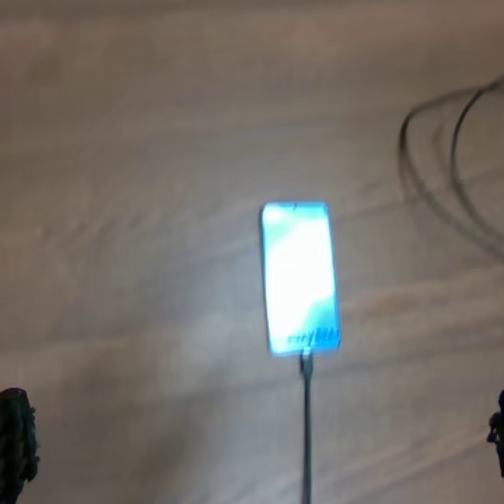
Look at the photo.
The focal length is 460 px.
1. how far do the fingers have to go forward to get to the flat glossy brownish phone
No flat glossy brownish phone in view, so I can't say.
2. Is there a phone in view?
yes
